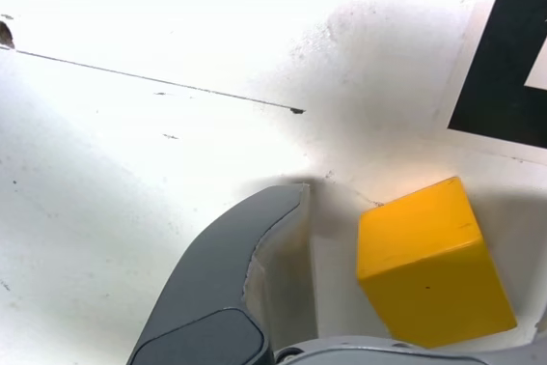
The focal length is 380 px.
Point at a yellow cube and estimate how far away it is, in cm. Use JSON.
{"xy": [433, 267], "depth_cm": 11.4}
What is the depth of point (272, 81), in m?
0.130
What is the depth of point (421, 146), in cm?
13.4
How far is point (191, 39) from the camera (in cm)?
12.7
